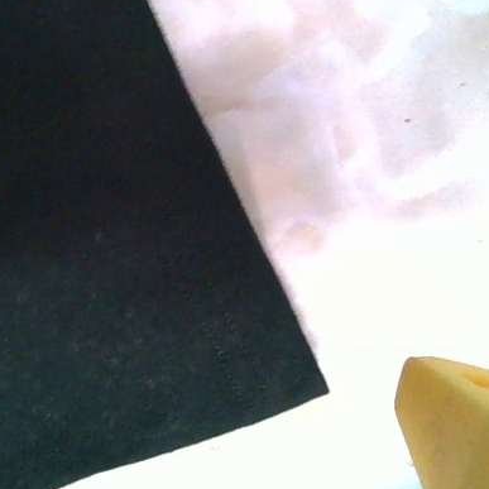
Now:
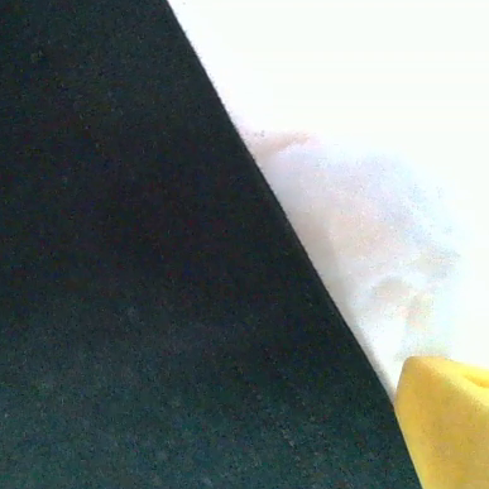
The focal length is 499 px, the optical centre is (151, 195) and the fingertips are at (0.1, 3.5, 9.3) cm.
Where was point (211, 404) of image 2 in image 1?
[157, 316]
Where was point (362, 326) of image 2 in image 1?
[277, 257]
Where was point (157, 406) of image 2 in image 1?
[114, 316]
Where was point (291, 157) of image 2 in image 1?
[233, 115]
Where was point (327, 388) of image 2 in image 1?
[250, 307]
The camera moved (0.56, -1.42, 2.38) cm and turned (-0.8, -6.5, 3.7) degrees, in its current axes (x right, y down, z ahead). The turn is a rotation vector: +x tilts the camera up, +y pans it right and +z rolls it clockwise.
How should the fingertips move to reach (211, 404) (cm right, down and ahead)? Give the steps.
In image 1: (157, 316)
Lens distortion: small
Without the rotation = (157, 316) rotated by (0.8, 6.5, -3.7) degrees = (221, 307)
Shift in y = 307 - 404 = -97 px
Pixels from centre = 307 - 195 = 112 px
Depth = (focal length * move down - pixels from centre * move ahead) / shift = (499 * (-1.42) - 112 * 2.38) / (-97) = (-708.58 - 266.56) / (-97) = -975.14 / (-97) = 10.1 cm
Right of the camera = (x - centre x) * depth / focal length = (211 - 151) * 10.1 / 499 = 1.2 cm
Down from the camera = (y - centre y) * depth / focal length = (404 - 195) * 10.1 / 499 = 4.2 cm
Offset = (right, down, depth) - fingertips = (1.2, 4.2, 10.1) - (0.1, 3.5, 9.3) = (1.1, 0.7, 0.8) cm
Would closing now pinch that exact spot? maybe
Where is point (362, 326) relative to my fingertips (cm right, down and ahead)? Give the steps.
In image 1: (277, 257)
Lens distortion: small
Without the rotation = (277, 257) rotated by (0.8, 6.5, -3.7) degrees = (343, 242)
Shift in y = 242 - 326 = -84 px
Pixels from centre = 242 - 195 = 47 px
Depth = (focal length * move down - pixels from centre * move ahead) / shift = (499 * (-1.42) - 47 * 2.38) / (-84) = (-708.58 - 111.86) / (-84) = -820.44 / (-84) = 9.8 cm
Right of the camera = (x - centre x) * depth / focal length = (362 - 151) * 9.8 / 499 = 4.1 cm
Down from the camera = (y - centre y) * depth / focal length = (326 - 195) * 9.8 / 499 = 2.6 cm
Offset = (right, down, depth) - fingertips = (4.1, 2.6, 9.8) - (0.1, 3.5, 9.3) = (4.0, -0.9, 0.5) cm
Would closing now pinch that exact spot? maybe
